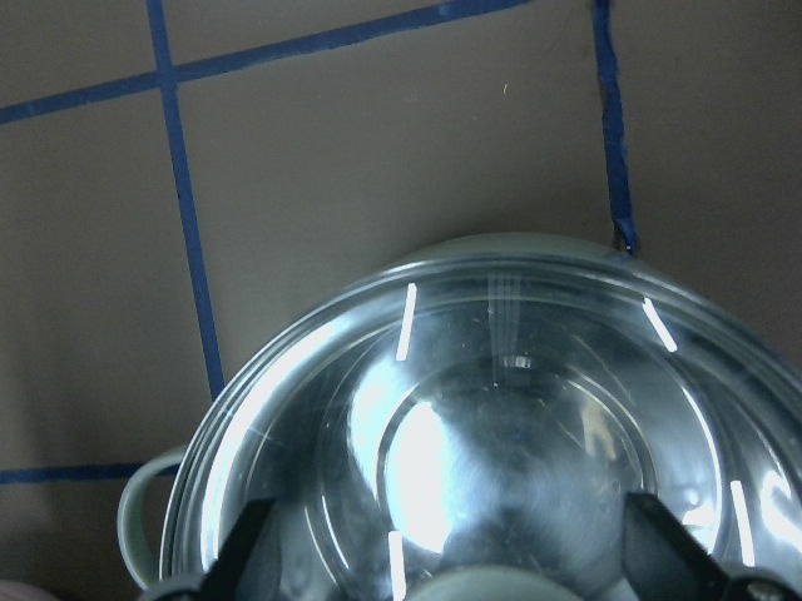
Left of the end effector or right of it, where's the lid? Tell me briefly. I'm going with right.
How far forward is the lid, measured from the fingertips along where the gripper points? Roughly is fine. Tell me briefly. 127 mm or so.
